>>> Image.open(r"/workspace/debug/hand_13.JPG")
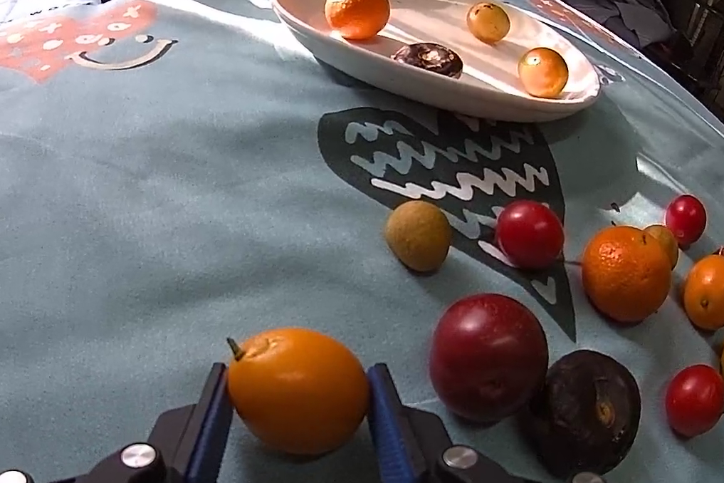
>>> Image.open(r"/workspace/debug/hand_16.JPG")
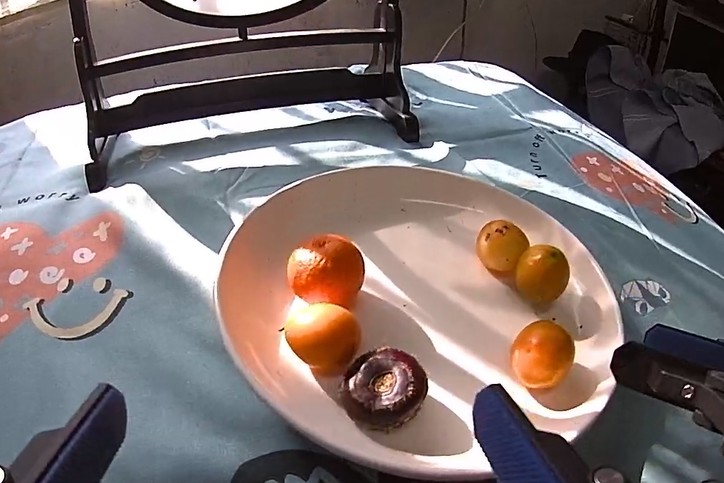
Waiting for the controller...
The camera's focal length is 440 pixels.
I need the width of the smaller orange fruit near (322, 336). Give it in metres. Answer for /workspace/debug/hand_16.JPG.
0.040 meters.
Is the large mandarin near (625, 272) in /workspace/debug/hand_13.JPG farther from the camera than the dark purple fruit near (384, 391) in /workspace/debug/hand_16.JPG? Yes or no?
No.
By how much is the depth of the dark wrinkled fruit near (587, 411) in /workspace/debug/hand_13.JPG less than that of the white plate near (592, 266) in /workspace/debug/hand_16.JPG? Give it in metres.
0.146 meters.
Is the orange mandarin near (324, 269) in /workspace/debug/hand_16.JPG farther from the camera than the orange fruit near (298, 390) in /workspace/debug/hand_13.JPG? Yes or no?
Yes.
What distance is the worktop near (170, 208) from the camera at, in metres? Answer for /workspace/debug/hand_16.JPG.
0.356 meters.
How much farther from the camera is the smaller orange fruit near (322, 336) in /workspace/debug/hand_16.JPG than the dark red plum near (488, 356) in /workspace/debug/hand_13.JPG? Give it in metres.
0.103 meters.
